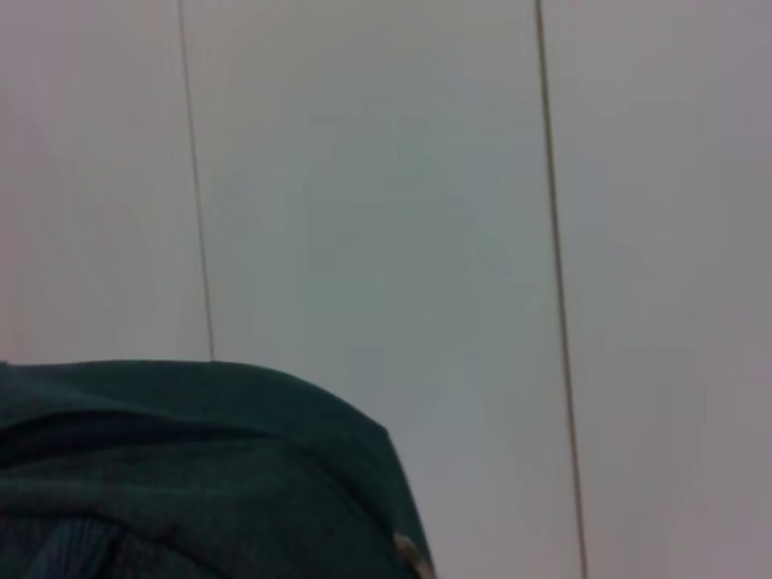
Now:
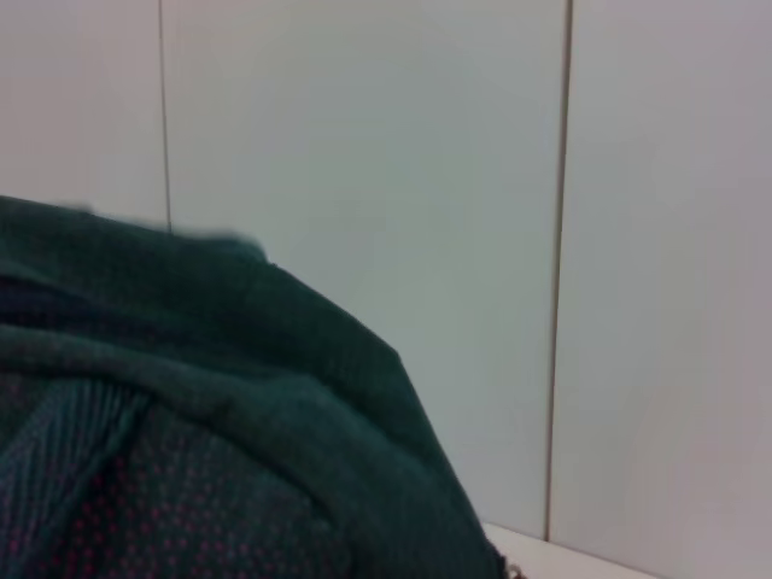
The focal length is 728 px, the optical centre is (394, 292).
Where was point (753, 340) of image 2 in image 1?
[746, 410]
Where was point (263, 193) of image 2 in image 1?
[298, 314]
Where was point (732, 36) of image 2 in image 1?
[688, 153]
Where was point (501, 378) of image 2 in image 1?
[528, 463]
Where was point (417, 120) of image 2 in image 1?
[430, 240]
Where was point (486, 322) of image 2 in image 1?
[509, 413]
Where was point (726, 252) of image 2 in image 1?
[711, 334]
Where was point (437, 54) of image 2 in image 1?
[441, 185]
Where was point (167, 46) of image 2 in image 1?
[206, 194]
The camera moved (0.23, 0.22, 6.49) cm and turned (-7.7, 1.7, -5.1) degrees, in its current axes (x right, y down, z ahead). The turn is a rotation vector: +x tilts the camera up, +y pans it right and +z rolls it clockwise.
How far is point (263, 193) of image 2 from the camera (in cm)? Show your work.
Same point in image 1: (298, 314)
Lens distortion: small
With the camera's turn undone = (298, 314) rotated by (7.7, -1.7, 5.1) degrees = (278, 206)
Parallax in x = 278 − 263 = 15 px
Pixels from centre = 278 − 394 = -116 px
Depth = (focal length × move right − pixels from centre × move ahead) / parallax = (728 × 0.23 − (-116) × 6.49) / 15 = (167.44 − (-752.84)) / 15 = 920.28 / 15 = 61.4 cm
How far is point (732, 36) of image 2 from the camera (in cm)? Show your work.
Same point in image 1: (688, 153)
Lens distortion: small
With the camera's turn undone = (688, 153) rotated by (7.7, -1.7, 5.1) degrees = (688, 78)
Parallax in x = 688 − 732 = -44 px
Pixels from centre = 688 − 394 = 294 px
Depth = (focal length × move right − pixels from centre × move ahead) / parallax = (728 × 0.23 − 294 × 6.49) / (-44) = (167.44 − 1908.06) / (-44) = -1740.62 / (-44) = 39.6 cm
